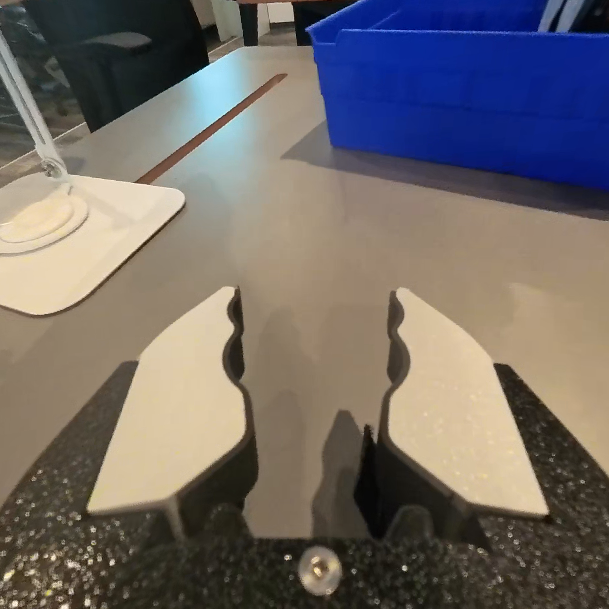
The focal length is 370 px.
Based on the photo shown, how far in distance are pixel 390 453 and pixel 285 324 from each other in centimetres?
16.4

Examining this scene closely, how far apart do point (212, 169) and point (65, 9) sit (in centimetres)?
86.1

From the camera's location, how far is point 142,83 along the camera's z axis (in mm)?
982

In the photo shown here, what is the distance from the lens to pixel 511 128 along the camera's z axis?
28.7 cm

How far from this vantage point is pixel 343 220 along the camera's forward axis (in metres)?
0.30

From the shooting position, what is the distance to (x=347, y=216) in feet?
1.00

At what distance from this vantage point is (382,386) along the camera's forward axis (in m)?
0.19

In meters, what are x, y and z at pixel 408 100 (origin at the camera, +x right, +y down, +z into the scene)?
(0.089, -0.174, 0.314)

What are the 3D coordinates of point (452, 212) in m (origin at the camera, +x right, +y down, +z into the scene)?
(0.119, -0.073, 0.290)

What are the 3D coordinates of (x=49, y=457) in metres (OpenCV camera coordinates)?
(-0.047, 0.029, 0.069)

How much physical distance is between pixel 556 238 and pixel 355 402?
0.19 metres

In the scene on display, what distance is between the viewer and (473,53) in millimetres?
263

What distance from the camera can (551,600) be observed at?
45mm

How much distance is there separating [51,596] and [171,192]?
0.35 metres

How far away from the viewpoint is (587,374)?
0.18 metres

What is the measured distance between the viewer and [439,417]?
7.6 centimetres

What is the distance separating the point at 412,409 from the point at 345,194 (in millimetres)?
277
